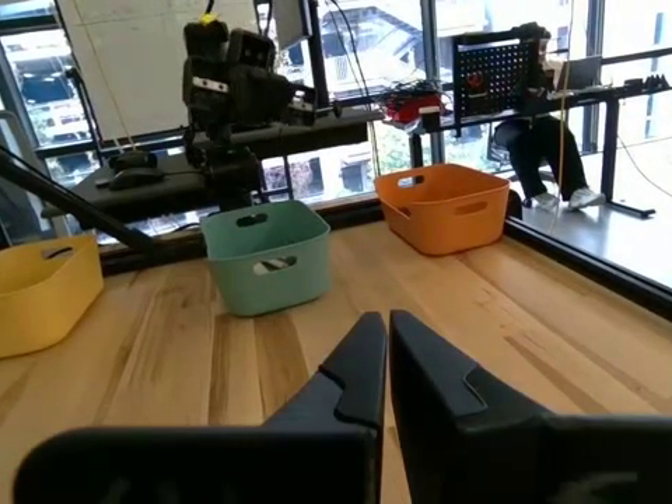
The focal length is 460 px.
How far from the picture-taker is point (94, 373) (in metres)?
0.46

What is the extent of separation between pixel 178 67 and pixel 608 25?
3.60 metres

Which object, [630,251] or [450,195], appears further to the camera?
[630,251]

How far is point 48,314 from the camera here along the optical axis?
50.3 centimetres

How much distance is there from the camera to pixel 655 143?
4.09 meters

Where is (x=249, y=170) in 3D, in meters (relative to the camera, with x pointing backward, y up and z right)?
(-0.711, 0.128, -0.134)

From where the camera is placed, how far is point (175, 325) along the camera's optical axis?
20.82 inches

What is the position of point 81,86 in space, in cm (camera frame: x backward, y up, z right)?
(-276.9, 101.3, -155.1)

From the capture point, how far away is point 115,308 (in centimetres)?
59.5

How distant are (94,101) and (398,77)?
2.26 metres

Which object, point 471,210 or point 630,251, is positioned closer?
point 471,210

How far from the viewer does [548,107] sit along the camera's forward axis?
2.44m

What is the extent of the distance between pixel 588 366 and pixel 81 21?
3162 mm

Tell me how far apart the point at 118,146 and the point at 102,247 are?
2546 millimetres

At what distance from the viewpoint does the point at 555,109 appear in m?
2.44

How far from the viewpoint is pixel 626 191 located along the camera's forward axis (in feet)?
10.52

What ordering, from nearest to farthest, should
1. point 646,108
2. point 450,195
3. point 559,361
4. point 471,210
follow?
point 559,361 < point 471,210 < point 450,195 < point 646,108
